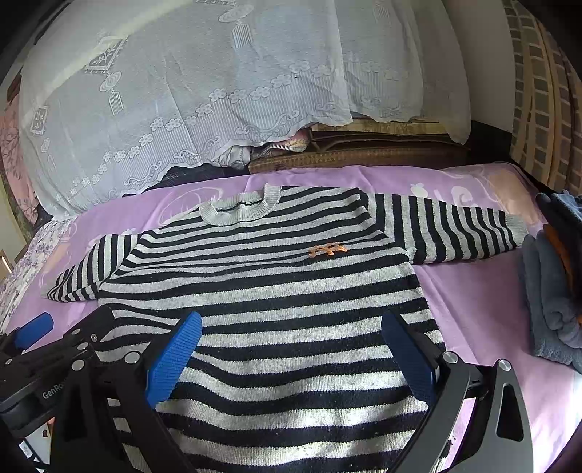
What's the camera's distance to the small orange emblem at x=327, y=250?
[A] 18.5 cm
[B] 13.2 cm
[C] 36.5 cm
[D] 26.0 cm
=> D
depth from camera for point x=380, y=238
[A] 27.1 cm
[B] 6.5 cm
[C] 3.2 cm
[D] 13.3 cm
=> A
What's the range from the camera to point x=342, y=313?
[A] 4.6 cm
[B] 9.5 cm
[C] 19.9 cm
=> C
